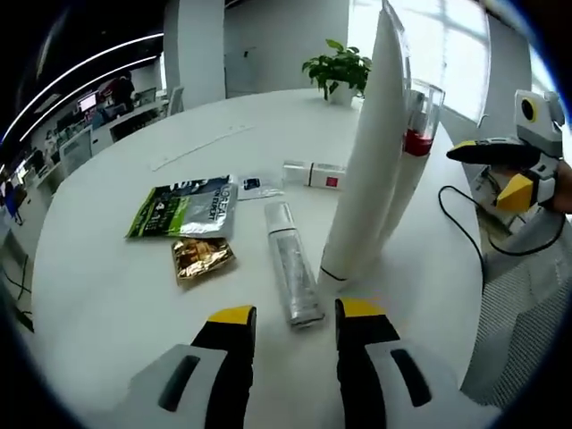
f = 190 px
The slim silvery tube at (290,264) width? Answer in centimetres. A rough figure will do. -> Approximately 3 centimetres.
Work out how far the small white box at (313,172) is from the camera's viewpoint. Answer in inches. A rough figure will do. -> It's about 10 inches away.
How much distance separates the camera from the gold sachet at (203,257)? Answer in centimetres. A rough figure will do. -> The camera is 17 centimetres from the gold sachet at (203,257).
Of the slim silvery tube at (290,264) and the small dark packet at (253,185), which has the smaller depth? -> The slim silvery tube sits closer.
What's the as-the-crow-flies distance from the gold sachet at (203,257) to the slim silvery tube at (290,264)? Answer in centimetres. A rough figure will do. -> Around 9 centimetres, point to point.
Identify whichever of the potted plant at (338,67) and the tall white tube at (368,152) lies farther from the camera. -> The potted plant is deeper.
